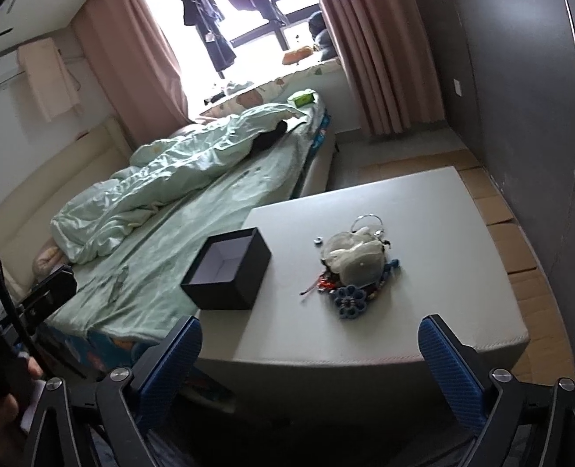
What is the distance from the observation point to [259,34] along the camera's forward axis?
90.02 inches

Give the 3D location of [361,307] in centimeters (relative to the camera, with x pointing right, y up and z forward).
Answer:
(8.4, -8.4, 29.1)

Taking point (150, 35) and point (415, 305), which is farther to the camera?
point (150, 35)

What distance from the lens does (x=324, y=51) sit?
159.0 cm

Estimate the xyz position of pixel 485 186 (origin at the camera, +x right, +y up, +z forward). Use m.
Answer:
(0.888, 0.223, 0.967)

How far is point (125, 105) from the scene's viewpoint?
1.99m

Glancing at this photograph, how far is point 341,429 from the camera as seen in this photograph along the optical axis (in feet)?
1.60

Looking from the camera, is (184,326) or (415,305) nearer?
(184,326)

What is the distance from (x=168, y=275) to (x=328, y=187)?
44.89 inches

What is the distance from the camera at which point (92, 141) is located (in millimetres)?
1996

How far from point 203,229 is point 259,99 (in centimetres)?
158.3

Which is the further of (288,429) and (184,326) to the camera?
(288,429)

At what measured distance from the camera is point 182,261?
568 millimetres

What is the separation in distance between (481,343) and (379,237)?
8.52 inches

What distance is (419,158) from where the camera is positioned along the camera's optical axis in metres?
1.38

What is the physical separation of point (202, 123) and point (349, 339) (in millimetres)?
2077

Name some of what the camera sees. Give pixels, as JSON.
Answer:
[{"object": "box", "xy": [228, 269]}]

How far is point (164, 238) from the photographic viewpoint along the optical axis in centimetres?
71.0
